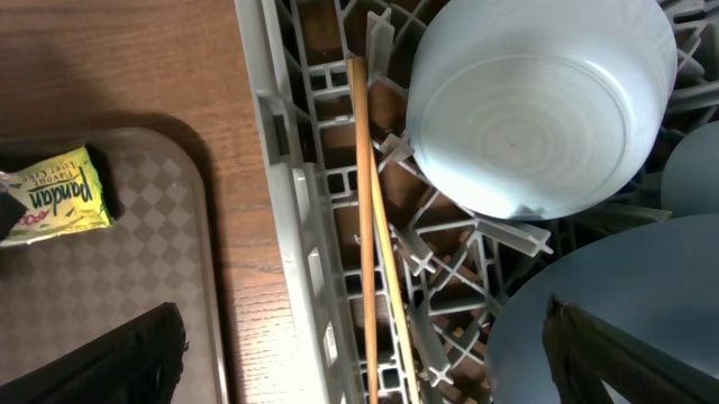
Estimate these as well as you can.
Camera view: the yellow-green packet seen at column 56, row 186 left or right of the gripper?
That's left.
Please report the distance between the lens and the yellow-green packet seen at column 56, row 186. Report lengths in mm.
Looks like 243 mm.
